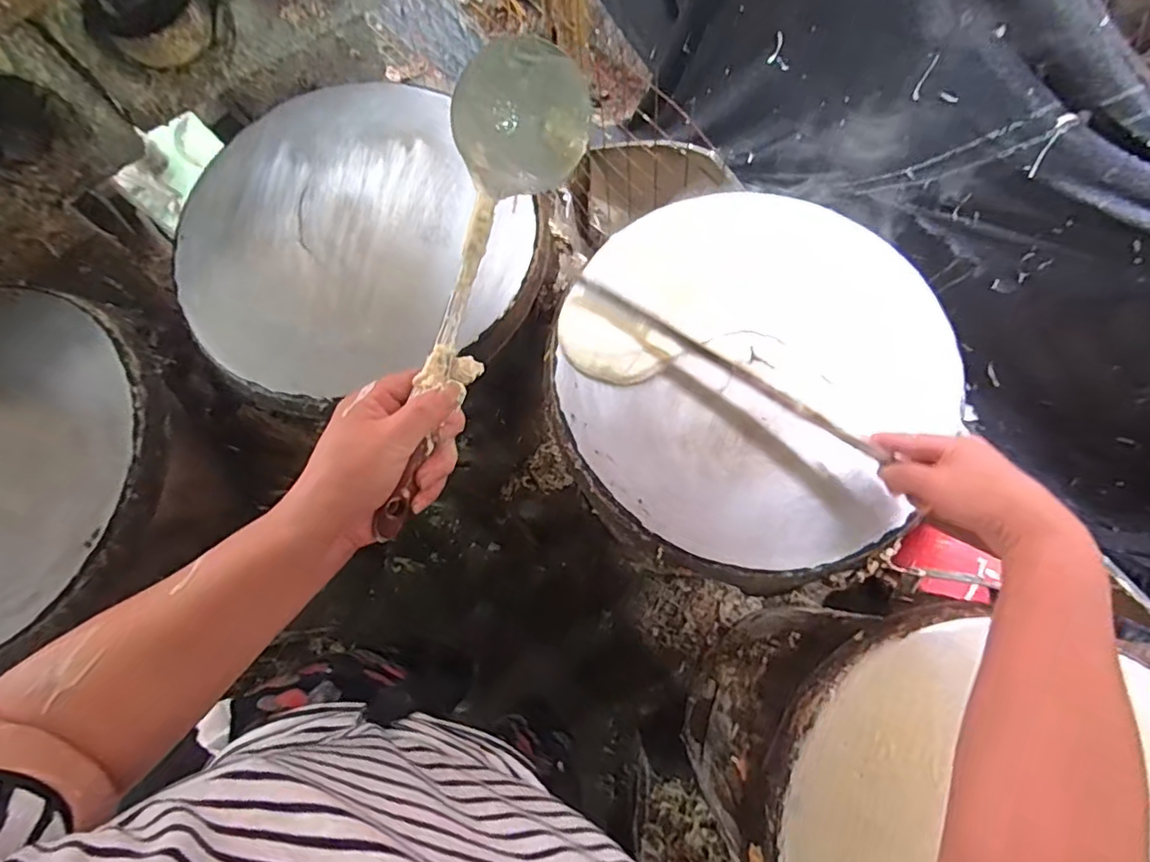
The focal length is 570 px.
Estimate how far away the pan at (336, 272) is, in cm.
59.4
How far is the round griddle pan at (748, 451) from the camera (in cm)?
53.4
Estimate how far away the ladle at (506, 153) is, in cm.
37.6
